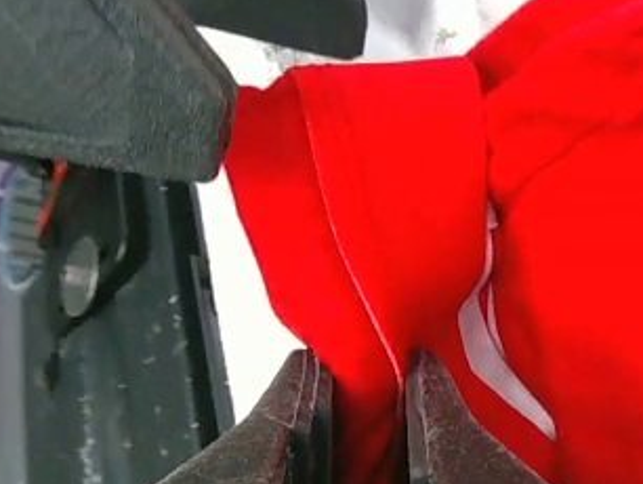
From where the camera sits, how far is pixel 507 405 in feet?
0.464

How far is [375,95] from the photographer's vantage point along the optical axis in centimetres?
14.2

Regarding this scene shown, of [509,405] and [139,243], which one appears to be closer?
[509,405]

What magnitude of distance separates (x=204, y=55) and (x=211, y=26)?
0.286ft

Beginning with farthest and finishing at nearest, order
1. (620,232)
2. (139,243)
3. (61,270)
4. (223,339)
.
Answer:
(61,270), (139,243), (223,339), (620,232)

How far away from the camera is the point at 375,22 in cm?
21.7

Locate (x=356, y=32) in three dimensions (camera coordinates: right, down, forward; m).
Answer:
(0.008, -0.047, 0.187)

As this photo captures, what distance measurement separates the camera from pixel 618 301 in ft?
0.396

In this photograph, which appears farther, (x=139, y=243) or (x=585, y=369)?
(x=139, y=243)

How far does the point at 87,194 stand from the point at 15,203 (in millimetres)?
102

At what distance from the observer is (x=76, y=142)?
11.4cm

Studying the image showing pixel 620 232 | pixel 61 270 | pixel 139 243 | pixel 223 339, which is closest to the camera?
pixel 620 232

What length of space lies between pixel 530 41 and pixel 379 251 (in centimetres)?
4.8

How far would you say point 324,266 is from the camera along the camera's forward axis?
0.426ft

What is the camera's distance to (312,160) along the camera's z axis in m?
0.134

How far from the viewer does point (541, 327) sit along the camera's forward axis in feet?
0.438

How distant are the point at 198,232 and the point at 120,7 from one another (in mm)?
190

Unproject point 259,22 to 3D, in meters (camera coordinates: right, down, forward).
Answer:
(-0.014, -0.050, 0.190)

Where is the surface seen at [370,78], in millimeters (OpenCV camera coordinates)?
(9, -28, 144)

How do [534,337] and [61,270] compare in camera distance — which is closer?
[534,337]

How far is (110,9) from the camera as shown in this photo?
10.6 cm

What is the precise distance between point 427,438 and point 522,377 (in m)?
0.050

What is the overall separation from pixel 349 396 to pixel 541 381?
0.034m
